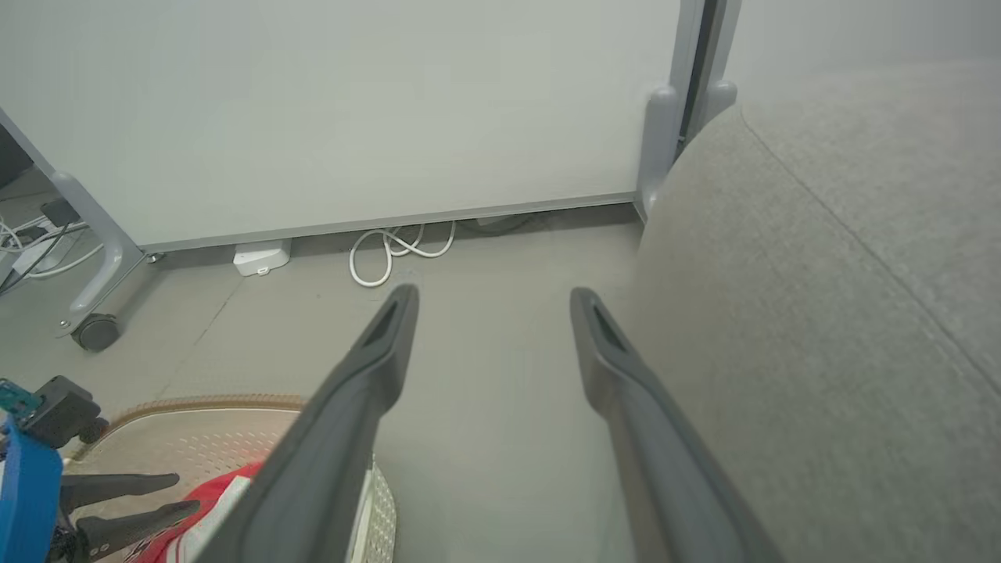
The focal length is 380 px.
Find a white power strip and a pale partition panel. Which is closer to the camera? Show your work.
White power strip: pixel (263, 257), depth ≈ 71.3 cm
Pale partition panel: pixel (353, 117), depth ≈ 53.6 cm
Comparison: 53.6 < 71.3
Closer to the camera: pale partition panel
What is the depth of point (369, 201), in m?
0.635
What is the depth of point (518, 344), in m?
0.537
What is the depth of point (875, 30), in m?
0.443
